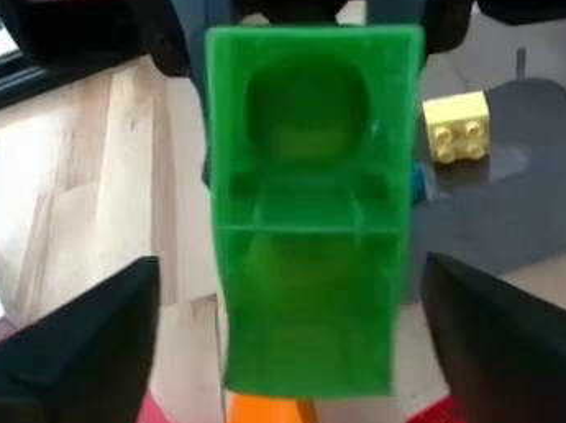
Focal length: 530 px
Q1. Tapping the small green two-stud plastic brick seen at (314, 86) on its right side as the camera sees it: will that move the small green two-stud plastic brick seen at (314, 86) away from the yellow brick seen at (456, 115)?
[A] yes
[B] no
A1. [A]

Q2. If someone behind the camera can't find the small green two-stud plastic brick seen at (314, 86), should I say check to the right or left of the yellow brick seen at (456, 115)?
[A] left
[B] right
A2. [A]

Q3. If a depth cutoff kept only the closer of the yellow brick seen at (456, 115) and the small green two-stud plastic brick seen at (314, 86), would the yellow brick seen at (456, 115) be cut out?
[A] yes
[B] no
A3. [A]

